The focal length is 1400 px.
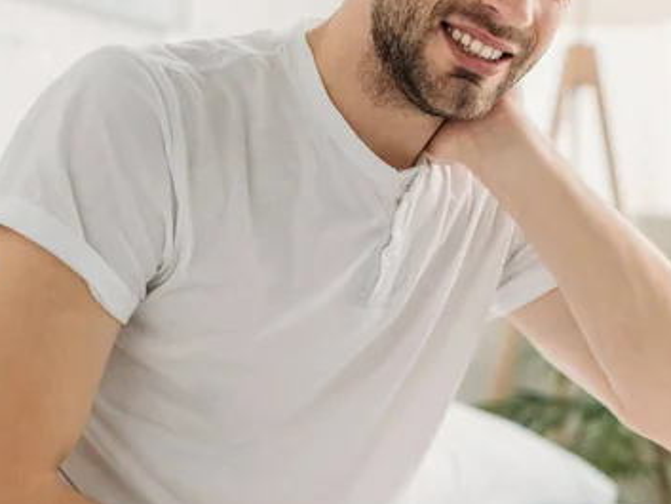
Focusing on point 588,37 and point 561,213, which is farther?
point 588,37

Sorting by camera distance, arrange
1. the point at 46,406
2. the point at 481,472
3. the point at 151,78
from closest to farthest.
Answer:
1. the point at 46,406
2. the point at 151,78
3. the point at 481,472

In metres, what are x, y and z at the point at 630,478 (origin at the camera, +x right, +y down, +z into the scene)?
(0.74, 0.57, 3.46)

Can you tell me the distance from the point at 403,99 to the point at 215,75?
0.18 metres

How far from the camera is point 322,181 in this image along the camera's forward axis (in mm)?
1286

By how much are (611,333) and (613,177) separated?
1862 millimetres

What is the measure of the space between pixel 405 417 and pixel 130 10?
116cm

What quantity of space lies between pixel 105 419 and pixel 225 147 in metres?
0.26

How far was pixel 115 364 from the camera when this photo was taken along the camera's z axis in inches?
47.2

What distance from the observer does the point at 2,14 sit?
2.09m

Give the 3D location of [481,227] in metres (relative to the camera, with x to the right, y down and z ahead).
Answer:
(0.15, -0.03, 1.44)

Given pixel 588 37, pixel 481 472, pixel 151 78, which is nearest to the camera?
pixel 151 78

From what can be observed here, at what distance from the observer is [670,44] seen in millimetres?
3731

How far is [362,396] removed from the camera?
1.30 m

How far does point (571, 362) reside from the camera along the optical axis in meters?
1.53

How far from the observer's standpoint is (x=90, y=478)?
1.20 m

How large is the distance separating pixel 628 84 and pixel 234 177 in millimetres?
2668

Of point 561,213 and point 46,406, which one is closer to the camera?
point 46,406

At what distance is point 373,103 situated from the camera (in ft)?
4.30

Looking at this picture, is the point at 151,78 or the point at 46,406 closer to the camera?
the point at 46,406

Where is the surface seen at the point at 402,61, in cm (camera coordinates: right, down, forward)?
(6, -17, 129)

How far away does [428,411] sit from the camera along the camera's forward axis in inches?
54.3

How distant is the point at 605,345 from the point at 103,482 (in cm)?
50
